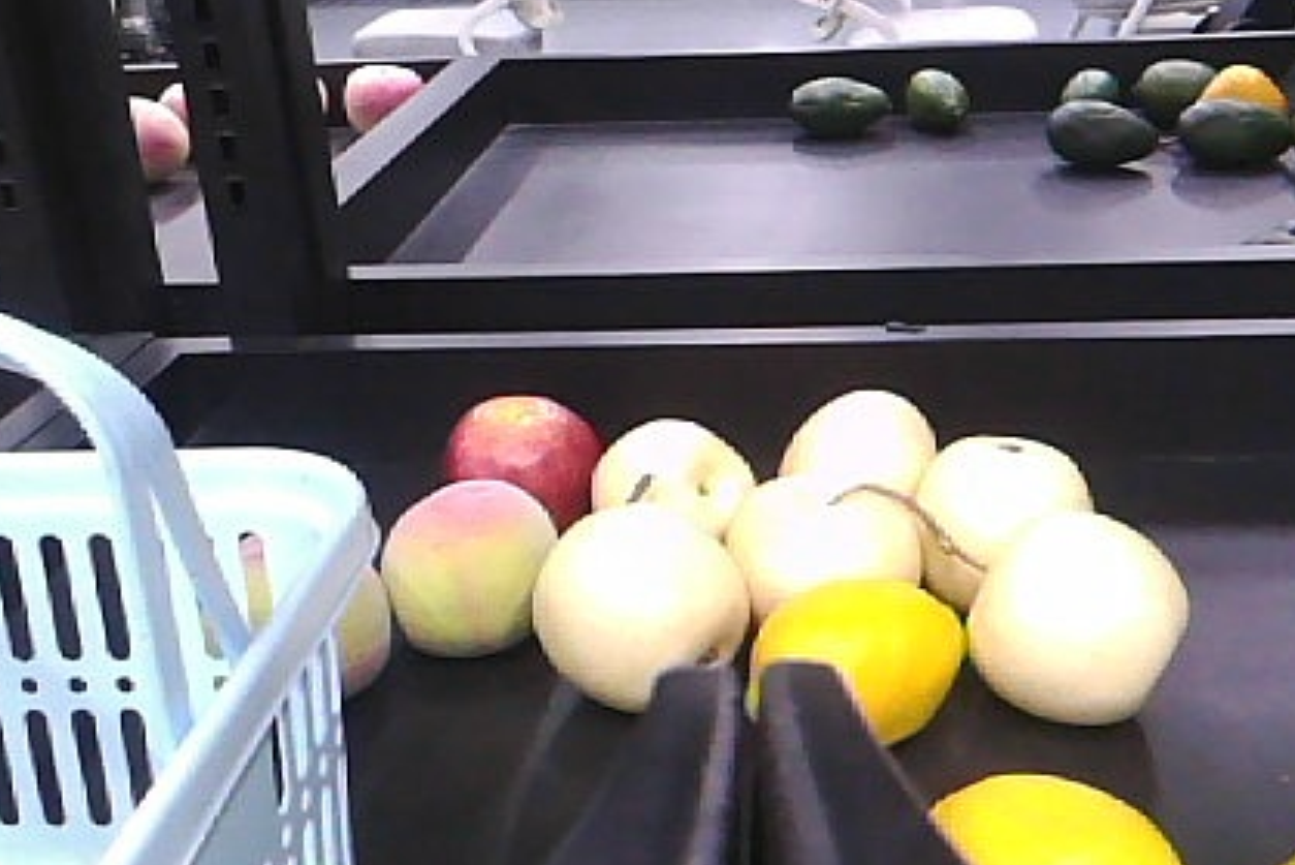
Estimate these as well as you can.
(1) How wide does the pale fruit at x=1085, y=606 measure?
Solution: Roughly 72 mm.
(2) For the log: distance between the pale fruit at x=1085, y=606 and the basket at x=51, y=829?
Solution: Roughly 373 mm.
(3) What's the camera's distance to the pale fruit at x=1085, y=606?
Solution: Roughly 566 mm.
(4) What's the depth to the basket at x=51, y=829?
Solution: Roughly 535 mm.
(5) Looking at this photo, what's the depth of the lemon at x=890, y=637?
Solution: Roughly 568 mm.
